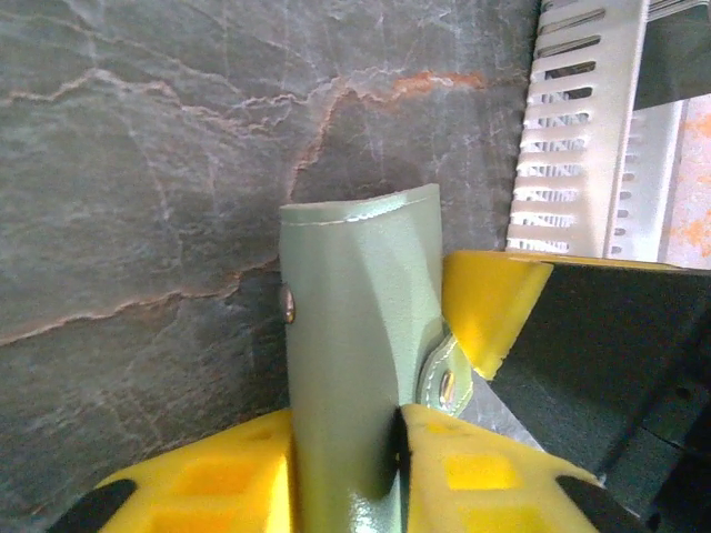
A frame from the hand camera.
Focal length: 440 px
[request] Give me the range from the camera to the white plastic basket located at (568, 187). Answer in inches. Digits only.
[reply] 6.4
